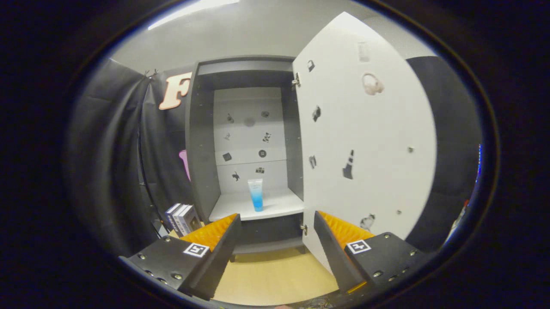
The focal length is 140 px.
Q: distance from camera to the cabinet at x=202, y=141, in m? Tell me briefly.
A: Around 0.480 metres.
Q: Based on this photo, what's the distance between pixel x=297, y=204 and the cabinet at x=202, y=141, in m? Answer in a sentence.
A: I get 0.448 metres.
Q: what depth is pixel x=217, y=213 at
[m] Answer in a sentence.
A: Pixel x=217, y=213 sits about 0.436 metres away.
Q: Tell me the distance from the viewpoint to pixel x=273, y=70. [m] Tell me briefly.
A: About 0.415 metres from the camera.
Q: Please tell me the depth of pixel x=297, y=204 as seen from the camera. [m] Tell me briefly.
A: Approximately 0.481 metres.
